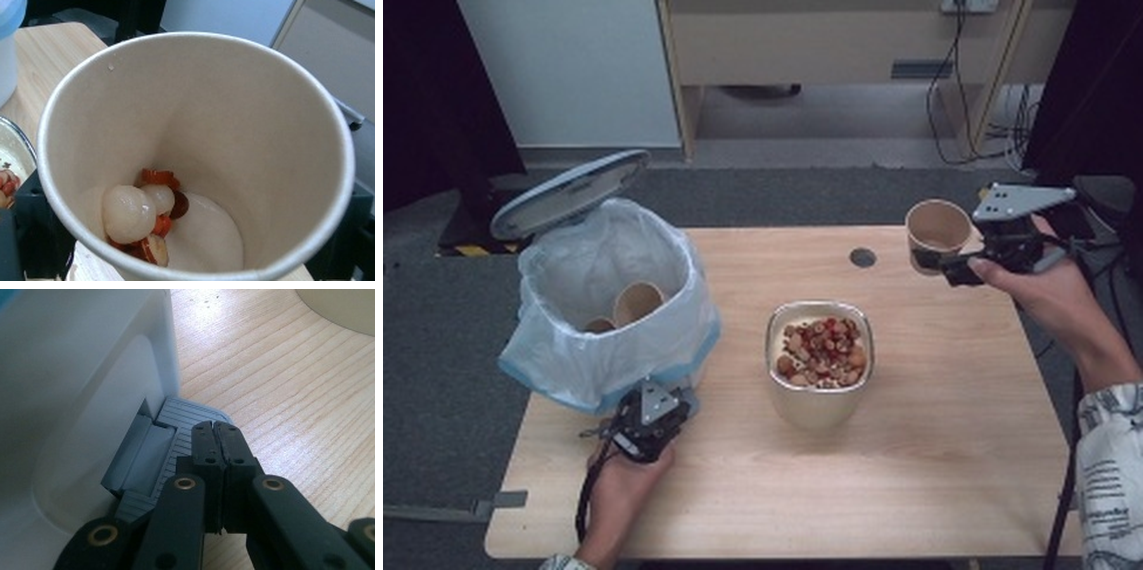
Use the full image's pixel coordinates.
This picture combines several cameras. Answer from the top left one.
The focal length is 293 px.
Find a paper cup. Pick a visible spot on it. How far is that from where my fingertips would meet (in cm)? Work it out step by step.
Where the fingertips would meet: at (174, 158), depth ≈ 11.2 cm
Paper cup: at (195, 161), depth ≈ 15.2 cm
Forward = object depth - fingertip depth = 15.2 - 11.2 = 4.0 cm
Right of the fingertips ≈ 1.4 cm
Down from the fingertips ≈ 0.4 cm
Straight-line distance = √(forward² + right² + down²) = √(4.0² + 1.4² + 0.4²) = 4.3 cm
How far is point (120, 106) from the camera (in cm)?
10.9
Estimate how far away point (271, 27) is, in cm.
136.3
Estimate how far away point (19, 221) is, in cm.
7.2
